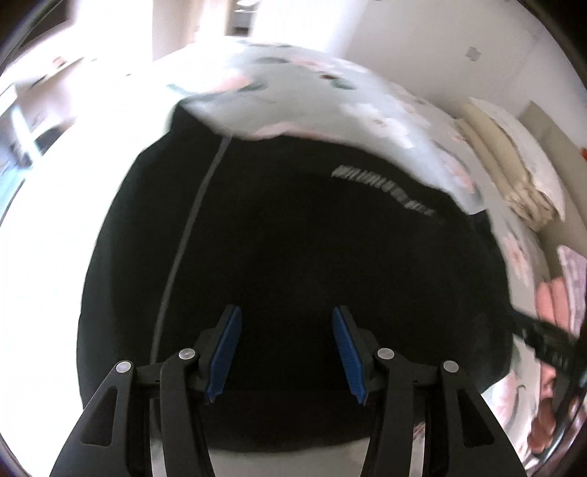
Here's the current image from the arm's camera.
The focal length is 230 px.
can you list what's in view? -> there's a dark piece of fabric with a light stripe, a floral bed cover, some pillows, a person's hand at the right edge, and the black gripper fingers.
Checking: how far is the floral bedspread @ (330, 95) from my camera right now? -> 41.3 centimetres
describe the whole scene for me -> a dark piece of fabric, probably clothing, is spread out on a bed with a pale floral cover. black gripper fingers reach in from the bottom, and someone's hand shows at the right edge next to another dark device. there are pillows toward the upper right, and the background is blurry.
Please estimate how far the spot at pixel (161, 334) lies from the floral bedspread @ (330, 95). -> 52.4 centimetres
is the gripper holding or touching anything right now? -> its fingers are open over the dark fabric, and it doesn't look like it's gripping anything.
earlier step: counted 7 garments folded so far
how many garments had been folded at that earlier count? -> 7 garments
